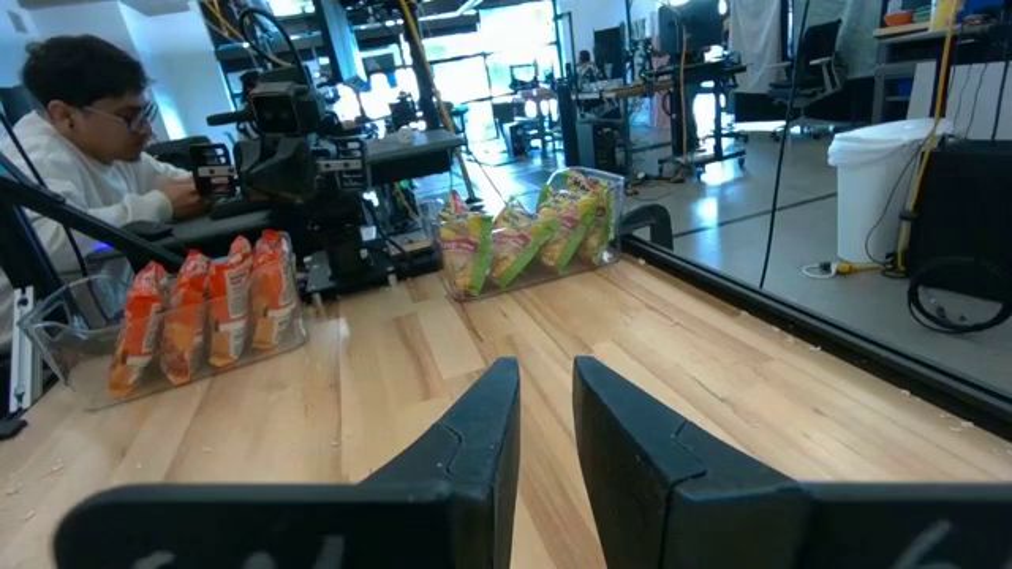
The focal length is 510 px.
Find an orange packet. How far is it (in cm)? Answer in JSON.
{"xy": [230, 269], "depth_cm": 55.5}
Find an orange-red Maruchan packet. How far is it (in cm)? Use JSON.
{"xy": [146, 297], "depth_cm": 53.0}
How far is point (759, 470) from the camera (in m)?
0.061
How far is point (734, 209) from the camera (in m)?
3.724
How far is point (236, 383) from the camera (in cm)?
53.3
